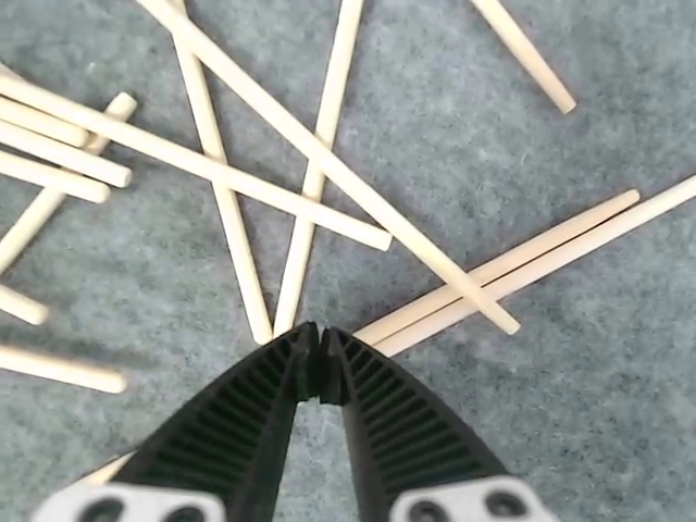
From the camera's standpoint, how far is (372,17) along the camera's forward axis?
149 mm

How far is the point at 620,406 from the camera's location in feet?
0.515

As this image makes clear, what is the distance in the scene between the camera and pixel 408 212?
15.1 cm

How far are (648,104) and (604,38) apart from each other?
0.025 metres

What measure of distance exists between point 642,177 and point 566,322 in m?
0.052

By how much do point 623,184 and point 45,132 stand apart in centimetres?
17.1

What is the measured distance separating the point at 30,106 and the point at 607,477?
0.205 metres

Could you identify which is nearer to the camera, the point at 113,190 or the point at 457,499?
the point at 457,499

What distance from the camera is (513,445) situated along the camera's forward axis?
0.155m

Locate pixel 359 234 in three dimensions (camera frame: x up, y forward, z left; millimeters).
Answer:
(6, 146, -5)

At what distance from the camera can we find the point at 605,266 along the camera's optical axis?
15.6cm

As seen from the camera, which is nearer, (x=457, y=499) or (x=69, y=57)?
(x=457, y=499)

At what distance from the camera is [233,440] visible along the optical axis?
3.41 inches

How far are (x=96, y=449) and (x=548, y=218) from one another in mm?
153

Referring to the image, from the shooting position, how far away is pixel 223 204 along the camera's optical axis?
0.469 feet

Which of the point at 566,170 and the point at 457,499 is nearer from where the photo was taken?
the point at 457,499

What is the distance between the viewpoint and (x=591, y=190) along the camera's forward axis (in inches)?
6.11

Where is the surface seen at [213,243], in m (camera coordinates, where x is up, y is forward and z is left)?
(0.004, 0.146, 0.038)

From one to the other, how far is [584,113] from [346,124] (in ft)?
0.245

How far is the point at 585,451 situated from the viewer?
0.513 feet

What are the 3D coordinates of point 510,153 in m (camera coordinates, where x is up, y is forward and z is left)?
(0.032, 0.153, -0.052)
